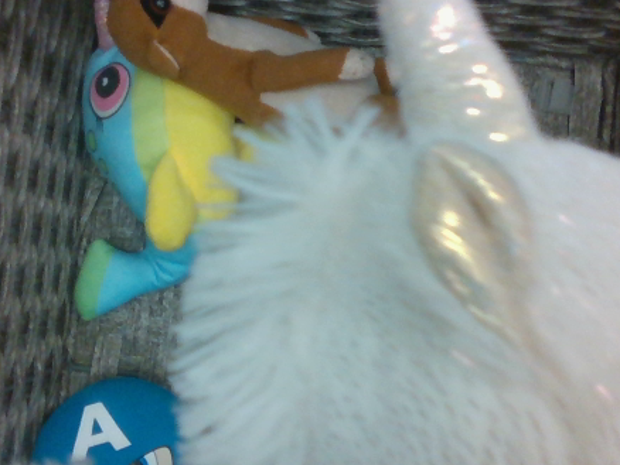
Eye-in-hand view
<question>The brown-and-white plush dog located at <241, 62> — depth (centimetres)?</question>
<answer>~38.2 cm</answer>
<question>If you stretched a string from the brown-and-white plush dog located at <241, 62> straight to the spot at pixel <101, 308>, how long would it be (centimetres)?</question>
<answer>~14.2 cm</answer>
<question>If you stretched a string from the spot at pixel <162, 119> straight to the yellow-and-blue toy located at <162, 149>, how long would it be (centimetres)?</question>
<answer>~1.4 cm</answer>
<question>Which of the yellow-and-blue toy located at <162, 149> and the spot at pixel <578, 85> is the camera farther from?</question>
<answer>The spot at pixel <578, 85></answer>
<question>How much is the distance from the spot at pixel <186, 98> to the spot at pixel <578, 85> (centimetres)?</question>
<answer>~20.7 cm</answer>
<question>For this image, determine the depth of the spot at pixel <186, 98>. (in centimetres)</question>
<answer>~39.4 cm</answer>
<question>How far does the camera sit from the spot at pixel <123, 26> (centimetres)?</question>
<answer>~37.4 cm</answer>
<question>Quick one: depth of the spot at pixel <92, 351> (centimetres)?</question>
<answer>~43.7 cm</answer>
